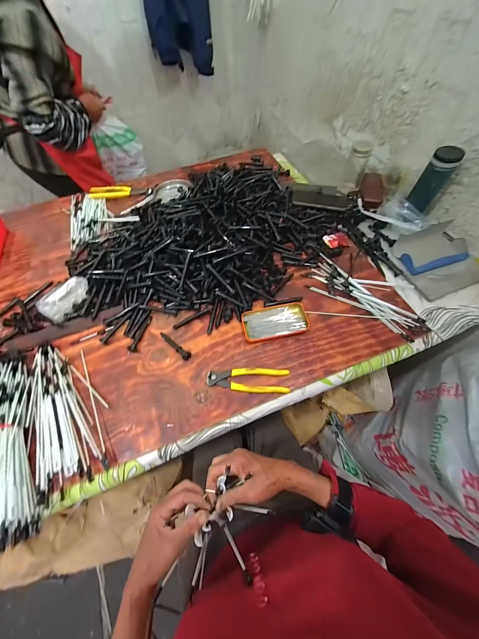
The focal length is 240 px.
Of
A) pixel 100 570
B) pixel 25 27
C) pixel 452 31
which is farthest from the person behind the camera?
pixel 100 570

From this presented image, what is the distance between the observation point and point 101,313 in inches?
22.36

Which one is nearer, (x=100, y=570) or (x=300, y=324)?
(x=300, y=324)

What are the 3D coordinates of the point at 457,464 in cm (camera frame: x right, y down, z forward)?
(47.3, 31.5, 51.4)

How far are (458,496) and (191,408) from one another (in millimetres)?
568

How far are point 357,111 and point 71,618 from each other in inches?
77.08

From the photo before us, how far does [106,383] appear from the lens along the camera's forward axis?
500mm

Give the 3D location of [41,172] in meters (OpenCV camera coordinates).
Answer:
(-0.799, -0.591, 0.955)

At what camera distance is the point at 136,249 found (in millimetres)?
634

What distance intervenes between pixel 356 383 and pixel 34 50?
1395 mm

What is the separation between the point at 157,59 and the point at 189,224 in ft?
3.701

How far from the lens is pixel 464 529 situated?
0.587 meters

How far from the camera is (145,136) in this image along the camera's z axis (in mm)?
1415

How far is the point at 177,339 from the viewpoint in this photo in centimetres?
53.8

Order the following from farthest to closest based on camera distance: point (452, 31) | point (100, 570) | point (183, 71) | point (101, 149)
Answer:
1. point (183, 71)
2. point (101, 149)
3. point (100, 570)
4. point (452, 31)

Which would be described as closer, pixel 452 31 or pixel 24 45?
pixel 452 31

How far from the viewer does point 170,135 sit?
1.439 metres

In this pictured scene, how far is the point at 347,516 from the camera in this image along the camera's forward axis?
1.191ft

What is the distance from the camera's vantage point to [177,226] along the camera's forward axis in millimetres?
651

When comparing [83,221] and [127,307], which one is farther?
[83,221]

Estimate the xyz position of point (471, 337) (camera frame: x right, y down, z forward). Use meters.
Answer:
(0.658, 0.051, 0.672)

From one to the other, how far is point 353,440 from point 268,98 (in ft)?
5.103

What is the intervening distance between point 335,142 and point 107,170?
1040 mm
